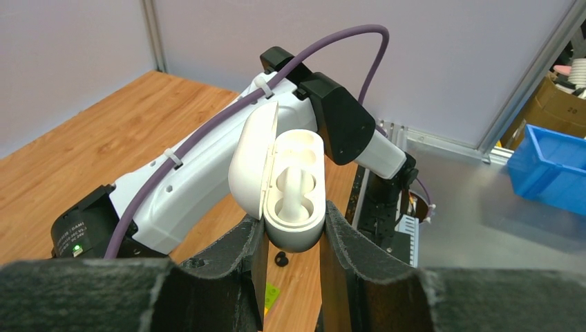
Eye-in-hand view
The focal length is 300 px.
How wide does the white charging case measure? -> Approx. 3.8 cm.
